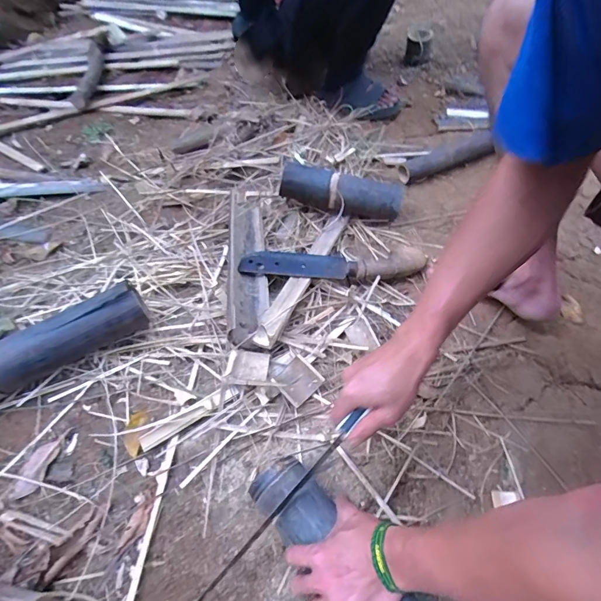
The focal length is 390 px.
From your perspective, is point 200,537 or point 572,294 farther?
point 572,294

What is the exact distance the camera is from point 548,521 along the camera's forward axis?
26.5cm

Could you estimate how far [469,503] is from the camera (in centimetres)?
54.2

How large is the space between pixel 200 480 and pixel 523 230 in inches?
20.93

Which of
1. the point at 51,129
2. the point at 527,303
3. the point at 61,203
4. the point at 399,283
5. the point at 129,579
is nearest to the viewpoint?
the point at 129,579

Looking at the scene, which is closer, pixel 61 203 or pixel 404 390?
pixel 404 390

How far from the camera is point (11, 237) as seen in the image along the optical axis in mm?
965

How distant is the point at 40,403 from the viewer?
66.1 cm

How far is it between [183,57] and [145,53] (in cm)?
16.2

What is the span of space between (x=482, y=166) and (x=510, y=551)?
37.22 inches

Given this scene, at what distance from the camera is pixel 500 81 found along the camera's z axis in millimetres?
502

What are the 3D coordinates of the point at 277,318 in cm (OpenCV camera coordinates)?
(-4.1, 3.1, 68.6)

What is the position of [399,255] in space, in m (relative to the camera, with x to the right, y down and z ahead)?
(0.203, -0.093, 0.800)

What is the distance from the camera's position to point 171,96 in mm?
1401

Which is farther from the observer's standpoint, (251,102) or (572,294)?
(251,102)

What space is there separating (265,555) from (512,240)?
492 mm

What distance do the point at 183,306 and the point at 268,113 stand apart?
692mm

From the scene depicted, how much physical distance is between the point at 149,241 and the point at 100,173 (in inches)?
16.09

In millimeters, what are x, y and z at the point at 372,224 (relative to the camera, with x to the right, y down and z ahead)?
(166, -175, 903)

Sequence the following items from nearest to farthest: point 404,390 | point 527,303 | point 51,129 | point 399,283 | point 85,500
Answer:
point 404,390, point 85,500, point 527,303, point 399,283, point 51,129

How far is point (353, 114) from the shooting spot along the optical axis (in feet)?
3.625

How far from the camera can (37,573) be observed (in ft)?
1.685

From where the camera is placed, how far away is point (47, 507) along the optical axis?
22.03 inches
